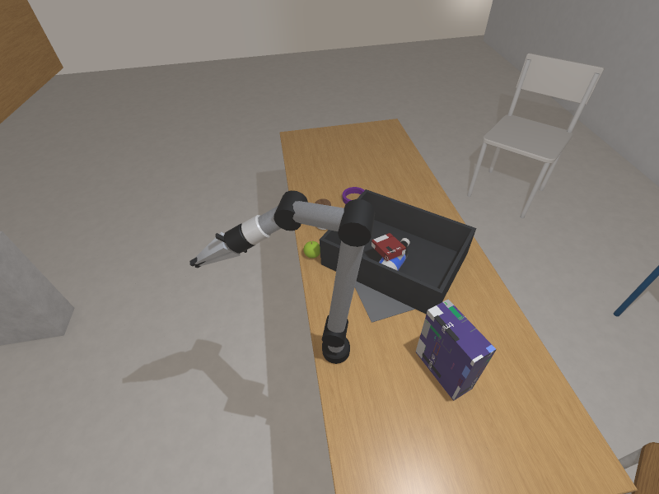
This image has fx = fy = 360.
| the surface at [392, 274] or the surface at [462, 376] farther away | the surface at [392, 274] |
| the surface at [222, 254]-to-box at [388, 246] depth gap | 32.6 centimetres |
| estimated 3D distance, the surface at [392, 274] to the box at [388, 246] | 12.2 centimetres |
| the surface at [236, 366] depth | 176.5 centimetres |
